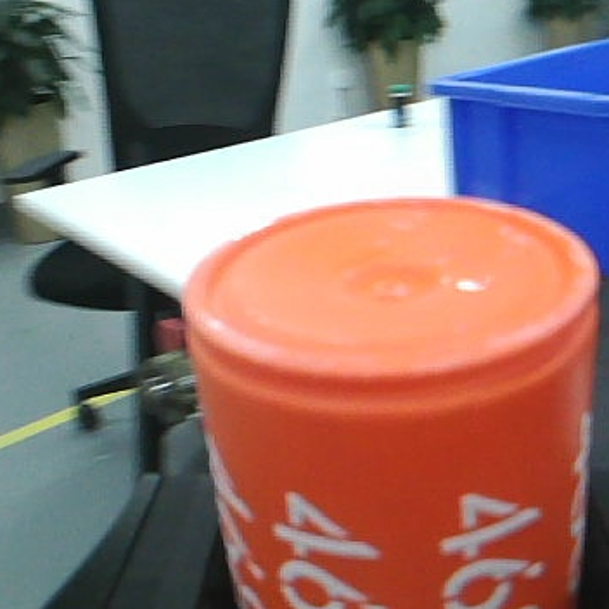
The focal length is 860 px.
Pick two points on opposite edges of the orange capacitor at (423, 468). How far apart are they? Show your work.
Physical span ≈ 3.9 cm
Edges: (211, 468), (587, 468)
Span in the image = 587 − 211 = 376 px
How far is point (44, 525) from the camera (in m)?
1.795
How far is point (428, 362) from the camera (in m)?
0.074
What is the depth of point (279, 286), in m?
0.089
